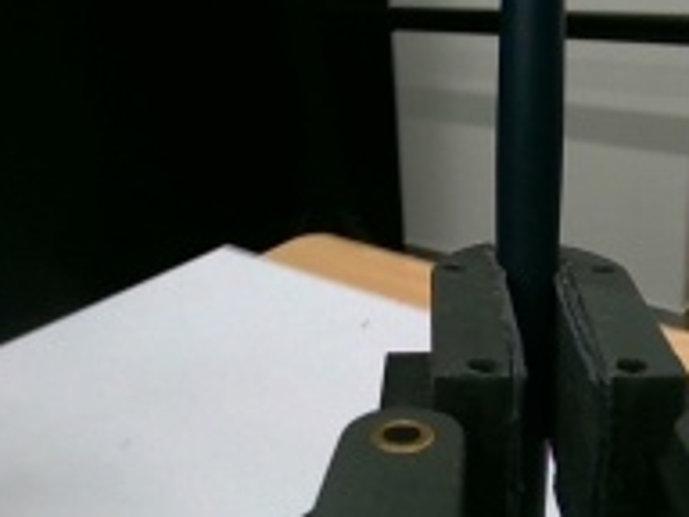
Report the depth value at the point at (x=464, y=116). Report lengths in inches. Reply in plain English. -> The camera is 65.8 inches from the point at (x=464, y=116).
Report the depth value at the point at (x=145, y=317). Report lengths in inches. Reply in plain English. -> The camera is 23.6 inches from the point at (x=145, y=317).
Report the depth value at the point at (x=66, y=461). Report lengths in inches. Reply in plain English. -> The camera is 17.6 inches from the point at (x=66, y=461).
